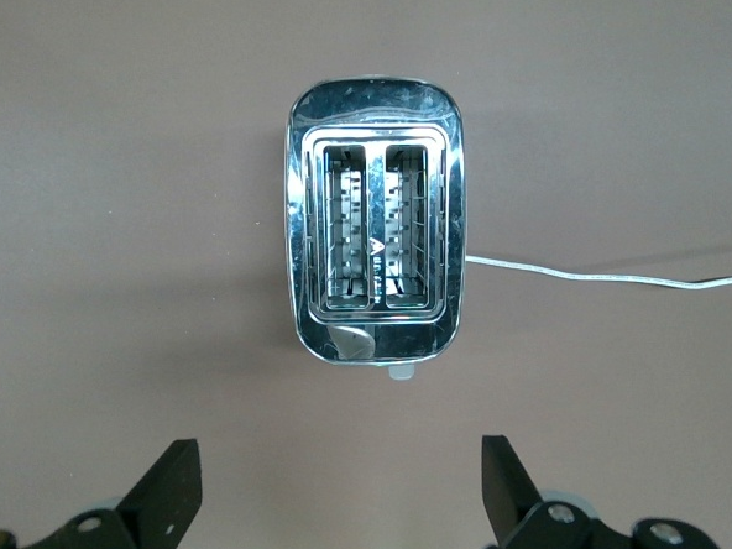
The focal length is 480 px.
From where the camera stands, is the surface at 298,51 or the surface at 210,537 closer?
the surface at 298,51

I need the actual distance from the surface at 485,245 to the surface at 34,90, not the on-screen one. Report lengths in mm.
566 millimeters

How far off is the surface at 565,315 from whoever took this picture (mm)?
607 millimeters

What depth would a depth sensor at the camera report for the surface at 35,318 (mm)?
596 millimeters

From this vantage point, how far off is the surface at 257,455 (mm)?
631 millimeters

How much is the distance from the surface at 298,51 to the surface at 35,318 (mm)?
460 millimeters

